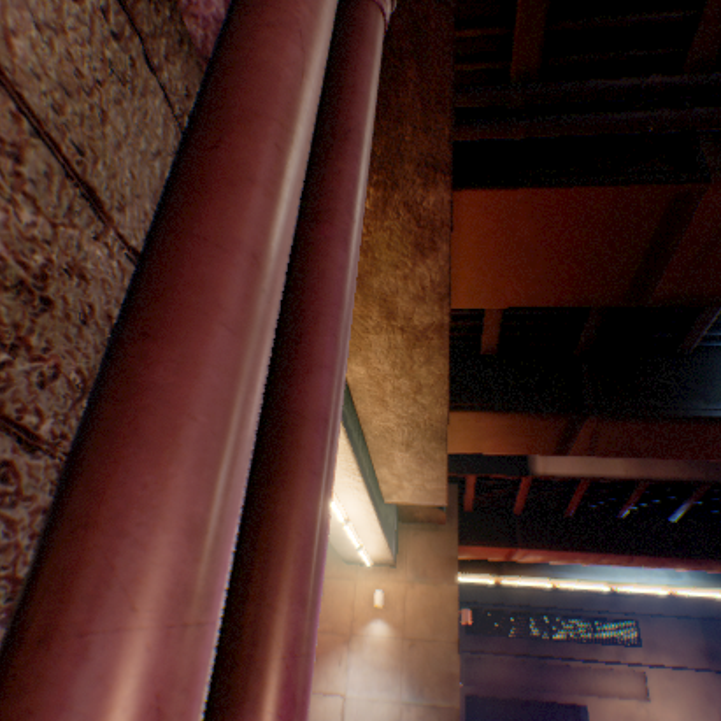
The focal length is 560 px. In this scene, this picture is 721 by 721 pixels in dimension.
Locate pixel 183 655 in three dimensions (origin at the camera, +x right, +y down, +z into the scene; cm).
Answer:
(-17, 28, 54)

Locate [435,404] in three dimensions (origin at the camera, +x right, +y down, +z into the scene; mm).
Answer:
(1128, 651, 8335)

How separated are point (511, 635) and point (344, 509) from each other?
104ft

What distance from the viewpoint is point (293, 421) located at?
1179 millimetres

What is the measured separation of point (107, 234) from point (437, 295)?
17.1 ft

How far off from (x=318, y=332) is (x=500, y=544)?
2026cm

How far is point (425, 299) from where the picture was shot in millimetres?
6108

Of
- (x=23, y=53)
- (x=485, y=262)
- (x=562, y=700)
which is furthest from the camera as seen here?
(x=562, y=700)

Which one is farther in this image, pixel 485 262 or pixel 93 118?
pixel 485 262

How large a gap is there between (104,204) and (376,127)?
151 inches

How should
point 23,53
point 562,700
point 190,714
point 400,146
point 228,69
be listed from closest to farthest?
point 190,714
point 23,53
point 228,69
point 400,146
point 562,700

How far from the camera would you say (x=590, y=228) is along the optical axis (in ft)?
20.1

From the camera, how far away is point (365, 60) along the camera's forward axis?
1.84 meters

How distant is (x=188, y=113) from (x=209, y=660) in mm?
1191

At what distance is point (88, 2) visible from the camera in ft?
3.15

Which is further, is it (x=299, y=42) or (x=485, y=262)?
(x=485, y=262)

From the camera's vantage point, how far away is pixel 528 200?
5.87 m

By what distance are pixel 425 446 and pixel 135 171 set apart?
9058 mm

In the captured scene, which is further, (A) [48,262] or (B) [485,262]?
(B) [485,262]

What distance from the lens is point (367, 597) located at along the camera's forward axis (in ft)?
53.1

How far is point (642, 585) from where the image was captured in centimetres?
2369

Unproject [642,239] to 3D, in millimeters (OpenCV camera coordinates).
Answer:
(3148, -1349, 6206)

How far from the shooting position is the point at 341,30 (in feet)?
6.21
